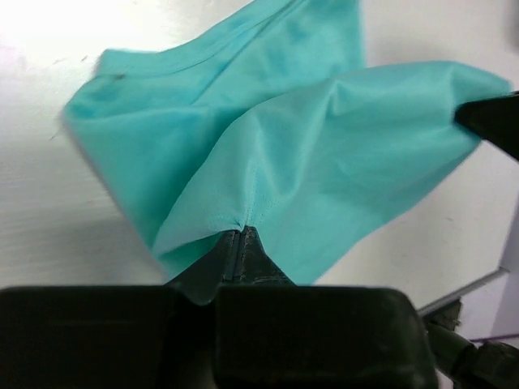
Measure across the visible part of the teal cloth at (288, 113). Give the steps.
Physical size ≈ 20.6 cm
Endpoints: (221, 23), (375, 228)
Size in pixels = √((375 - 221)² + (228 - 23)²) = 256 px
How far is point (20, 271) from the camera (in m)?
0.18
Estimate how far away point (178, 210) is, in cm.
17.2
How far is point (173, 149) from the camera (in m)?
0.20
